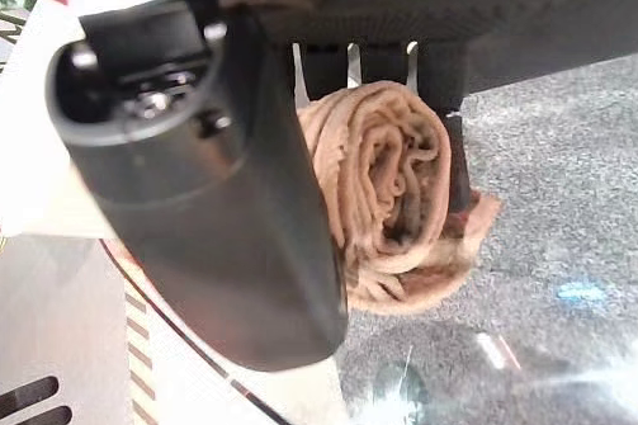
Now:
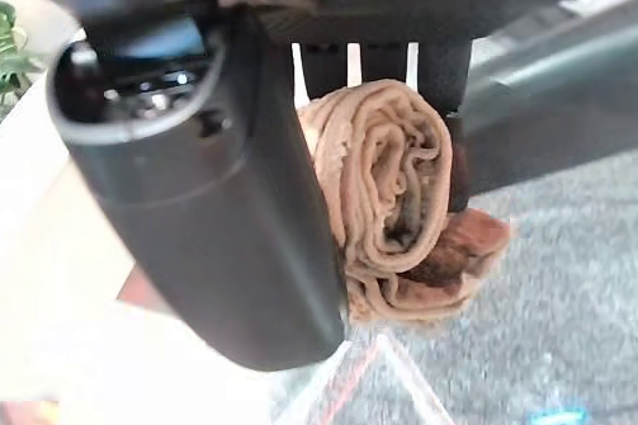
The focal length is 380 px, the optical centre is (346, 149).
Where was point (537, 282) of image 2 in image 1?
[583, 164]
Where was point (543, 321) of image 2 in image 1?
[582, 200]
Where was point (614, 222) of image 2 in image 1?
out of view
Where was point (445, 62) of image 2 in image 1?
on the gripper
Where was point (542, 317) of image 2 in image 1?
[582, 197]
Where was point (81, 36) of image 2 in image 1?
on the gripper
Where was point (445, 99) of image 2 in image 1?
on the gripper
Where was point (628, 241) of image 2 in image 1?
out of view
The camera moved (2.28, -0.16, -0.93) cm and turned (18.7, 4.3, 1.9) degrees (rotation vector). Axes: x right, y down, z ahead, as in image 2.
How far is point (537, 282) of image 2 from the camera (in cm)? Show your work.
Same point in image 1: (583, 164)
Lens distortion: small
With the camera's turn undone = (583, 164) rotated by (-18.7, -4.3, -1.9) degrees = (561, 283)
Parallax in x = 561 - 537 = 24 px
Pixels from centre = 561 - 346 = 215 px
Depth = (focal length × move right - pixels from centre × move ahead) / parallax = (380 × 2.28 - 215 × (-0.93)) / 24 = (866.4 - (-199.95)) / 24 = 1066.35 / 24 = 44.4 cm
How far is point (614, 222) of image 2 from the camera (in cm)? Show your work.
Same point in image 1: out of view, so can't triangulate
Estimated depth ≈ 43.6 cm
